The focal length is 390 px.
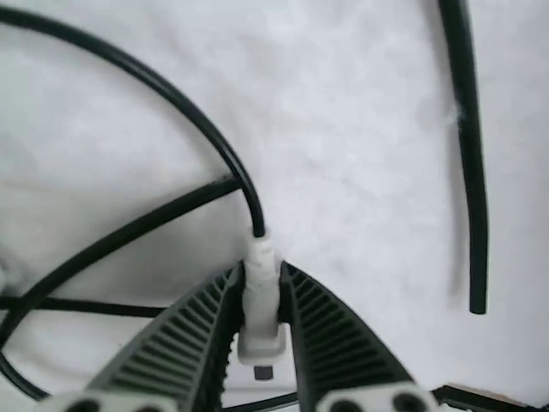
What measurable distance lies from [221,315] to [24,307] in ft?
0.218

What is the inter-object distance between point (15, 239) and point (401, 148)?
0.115 metres

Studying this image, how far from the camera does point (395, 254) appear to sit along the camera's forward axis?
5.09 inches

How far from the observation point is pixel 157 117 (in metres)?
0.099

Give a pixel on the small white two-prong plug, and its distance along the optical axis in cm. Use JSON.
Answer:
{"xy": [260, 313], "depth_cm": 11.8}

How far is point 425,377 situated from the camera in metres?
0.166

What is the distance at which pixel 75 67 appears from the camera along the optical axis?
0.299ft

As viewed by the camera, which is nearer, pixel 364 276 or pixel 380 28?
pixel 380 28

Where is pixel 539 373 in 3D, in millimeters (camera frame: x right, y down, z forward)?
(119, 75, 174)

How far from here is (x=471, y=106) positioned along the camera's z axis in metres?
0.101

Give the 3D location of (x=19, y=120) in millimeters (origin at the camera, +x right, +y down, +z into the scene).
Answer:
(-63, -21, 96)

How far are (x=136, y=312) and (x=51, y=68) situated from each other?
8.0 cm

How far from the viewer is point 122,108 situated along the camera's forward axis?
97 millimetres

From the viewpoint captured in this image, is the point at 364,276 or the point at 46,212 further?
the point at 364,276

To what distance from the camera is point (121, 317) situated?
0.133m

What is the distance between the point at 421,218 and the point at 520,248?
0.133 ft

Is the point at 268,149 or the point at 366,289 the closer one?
the point at 268,149

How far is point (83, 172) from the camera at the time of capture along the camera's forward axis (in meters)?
0.105
